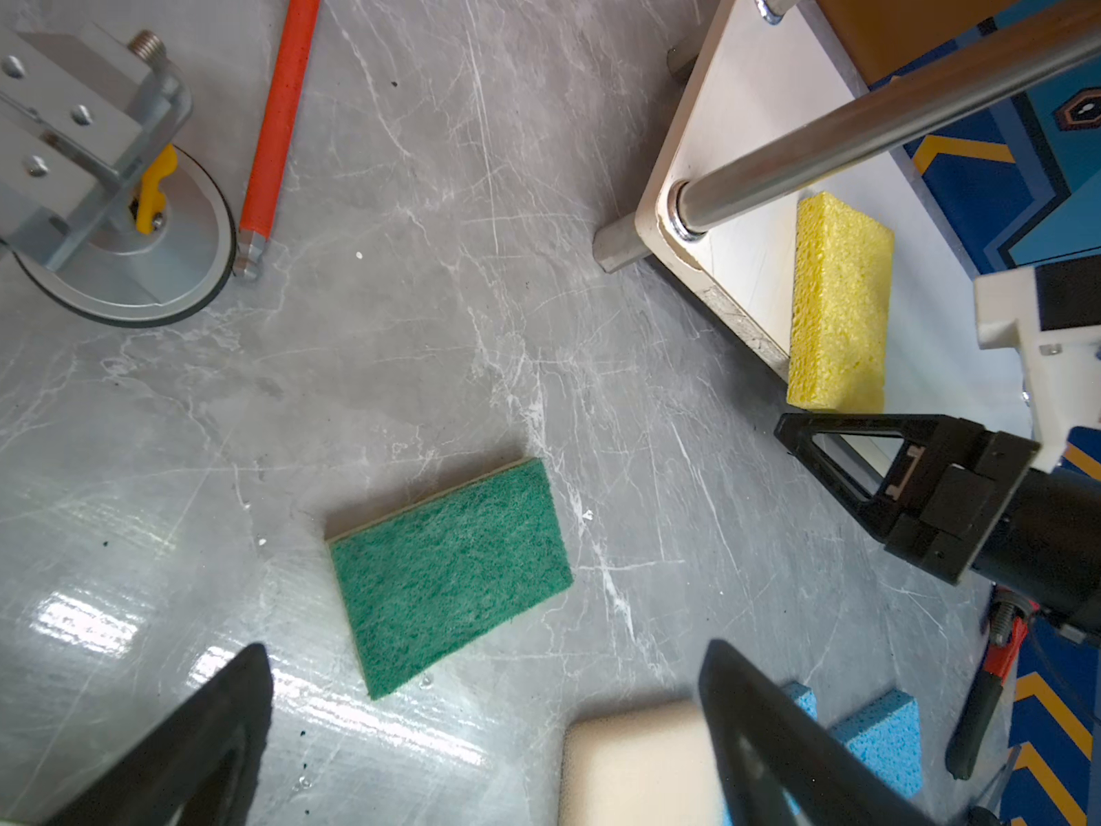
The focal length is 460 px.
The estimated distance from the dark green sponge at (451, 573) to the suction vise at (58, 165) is 18.8cm.
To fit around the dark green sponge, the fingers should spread 7.0cm.
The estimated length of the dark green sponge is 11.2cm.
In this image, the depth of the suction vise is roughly 11.1cm.
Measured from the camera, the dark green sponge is 21.9cm away.
